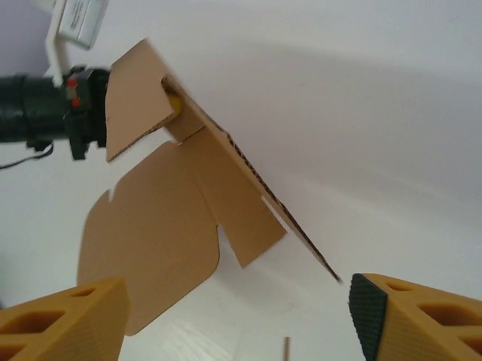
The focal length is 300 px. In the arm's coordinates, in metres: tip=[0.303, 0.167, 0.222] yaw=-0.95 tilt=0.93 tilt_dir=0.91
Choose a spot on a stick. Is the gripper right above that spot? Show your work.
Stick: pixel (286, 350)
Going straight down, the gripper lands at: (324, 303)
Error right in the picture ≈ -0.038 m
Error up in the picture ≈ -0.039 m
Picture right, in the arm's axes = (cos(yaw), sin(yaw)) = (cos(-0.95), sin(-0.95)) = (0.582, -0.813)
Picture up, in the arm's axes = (-sin(yaw), cos(yaw)) = (0.813, 0.582)
Move = error right * picture right + error up * picture up = -0.038 * (0.582, -0.813) + (-0.039) * (0.813, 0.582) = (-0.054, 0.008) m
New position = tip + move = (0.303, 0.167) + (-0.054, 0.008) = (0.249, 0.175) m
Length of the move = sqrt((-0.054)^2 + 0.008^2) = 0.055 m
Lined up (within 0.02 m)? 0.055 >= 0.02, so no
